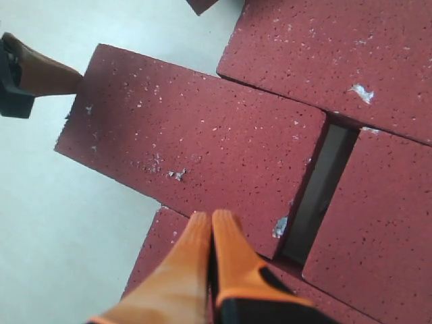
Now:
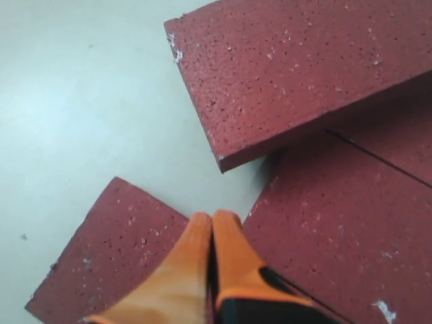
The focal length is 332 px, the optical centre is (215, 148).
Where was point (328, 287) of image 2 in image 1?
[303, 86]
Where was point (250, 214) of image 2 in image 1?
[227, 44]
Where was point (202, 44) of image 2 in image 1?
out of view
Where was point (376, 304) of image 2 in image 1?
[353, 88]
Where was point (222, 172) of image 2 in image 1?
[193, 9]
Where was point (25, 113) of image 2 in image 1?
[55, 32]
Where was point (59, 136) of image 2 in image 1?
[82, 41]
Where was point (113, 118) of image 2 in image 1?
[119, 14]
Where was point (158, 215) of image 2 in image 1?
[151, 66]
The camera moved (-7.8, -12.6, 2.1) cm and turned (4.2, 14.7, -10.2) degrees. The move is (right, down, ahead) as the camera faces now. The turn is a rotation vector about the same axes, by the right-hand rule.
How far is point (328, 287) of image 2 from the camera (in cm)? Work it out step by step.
Same point in image 1: (303, 86)
Lens distortion: small
With the camera's turn undone = (303, 86) rotated by (-4.2, -14.7, 10.2) degrees = (223, 121)
Shift in y = 121 - 287 = -166 px
Pixels from centre = 121 - 148 = -27 px
Depth = (focal length * move down - pixels from centre * move ahead) / shift = (332 * (-12.6) - (-27) * 2.1) / (-166) = (-4183.2 - (-56.7)) / (-166) = -4126.5 / (-166) = 24.9 cm
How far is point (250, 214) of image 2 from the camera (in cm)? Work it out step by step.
Same point in image 1: (227, 44)
Lens distortion: small
With the camera's turn undone = (227, 44) rotated by (-4.2, -14.7, 10.2) degrees = (158, 65)
Shift in y = 65 - 214 = -149 px
Pixels from centre = 65 - 148 = -83 px
Depth = (focal length * move down - pixels from centre * move ahead) / shift = (332 * (-12.6) - (-83) * 2.1) / (-149) = (-4183.2 - (-174.3)) / (-149) = -4008.9 / (-149) = 26.9 cm
